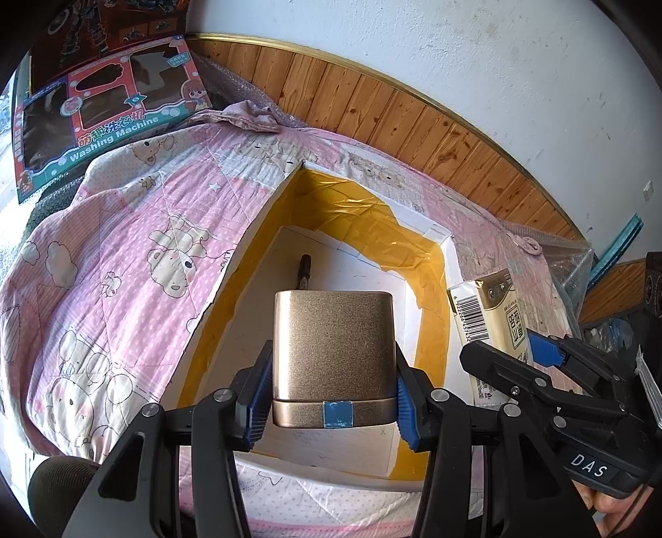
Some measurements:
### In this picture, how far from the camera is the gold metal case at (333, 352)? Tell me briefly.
Maybe 8.8 centimeters.

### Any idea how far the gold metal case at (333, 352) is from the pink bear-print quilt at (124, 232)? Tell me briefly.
I get 36.1 centimeters.

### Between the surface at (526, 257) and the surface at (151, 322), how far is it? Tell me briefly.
Around 104.8 centimeters.

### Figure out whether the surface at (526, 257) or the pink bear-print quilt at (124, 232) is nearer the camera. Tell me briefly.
The pink bear-print quilt at (124, 232) sits closer.

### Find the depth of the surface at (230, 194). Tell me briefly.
About 38.0 centimeters.

